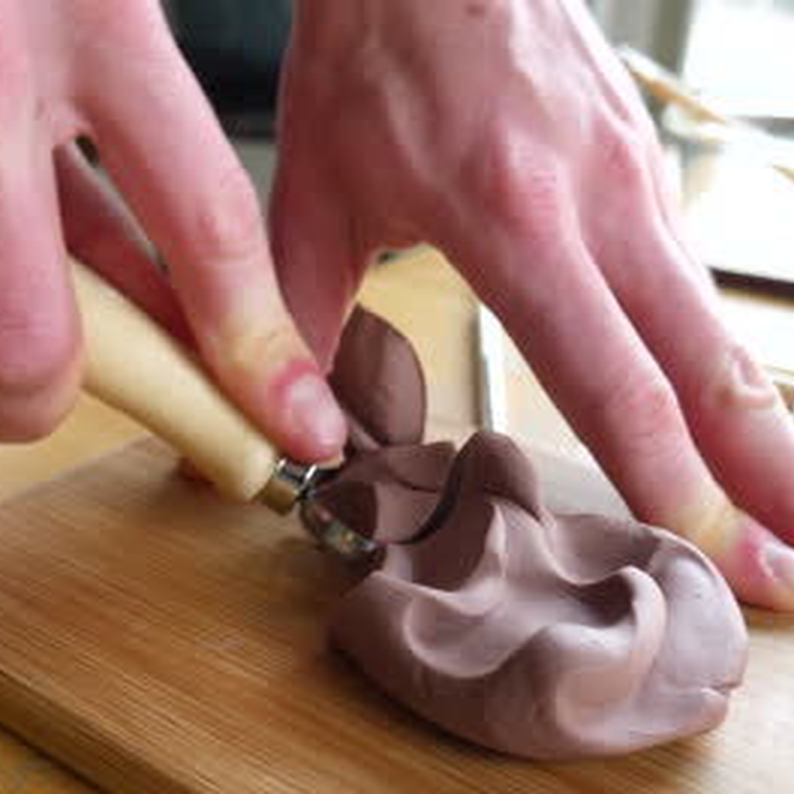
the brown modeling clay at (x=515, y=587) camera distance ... 434 millimeters
